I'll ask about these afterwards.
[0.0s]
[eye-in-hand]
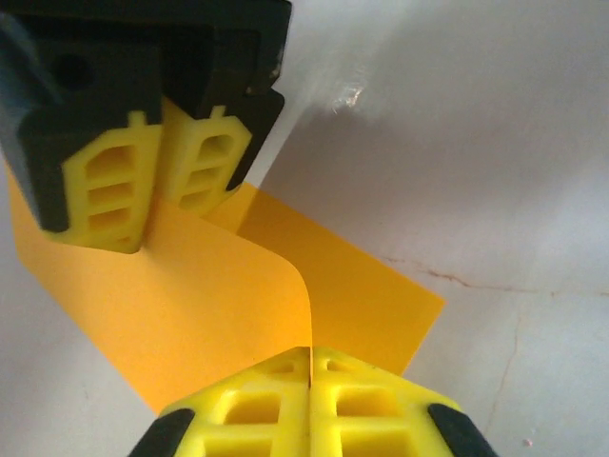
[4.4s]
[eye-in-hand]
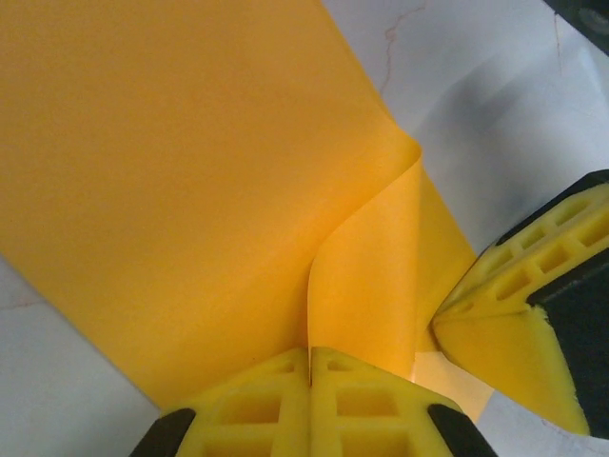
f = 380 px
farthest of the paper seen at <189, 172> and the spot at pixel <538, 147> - the spot at pixel <538, 147>
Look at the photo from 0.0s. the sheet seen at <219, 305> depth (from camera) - 11.0 centimeters
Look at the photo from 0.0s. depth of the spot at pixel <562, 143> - 12.0 centimeters
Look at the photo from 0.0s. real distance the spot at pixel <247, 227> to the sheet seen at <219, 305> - 5.3 centimeters
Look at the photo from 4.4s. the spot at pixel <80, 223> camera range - 7.5 centimeters
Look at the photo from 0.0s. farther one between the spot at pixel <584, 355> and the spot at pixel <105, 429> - the spot at pixel <105, 429>
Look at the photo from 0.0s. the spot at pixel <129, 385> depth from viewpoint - 16.3 centimeters
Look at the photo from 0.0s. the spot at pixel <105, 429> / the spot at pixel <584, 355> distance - 18.5 centimeters
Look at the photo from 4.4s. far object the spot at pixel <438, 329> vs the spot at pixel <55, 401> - the spot at pixel <438, 329>
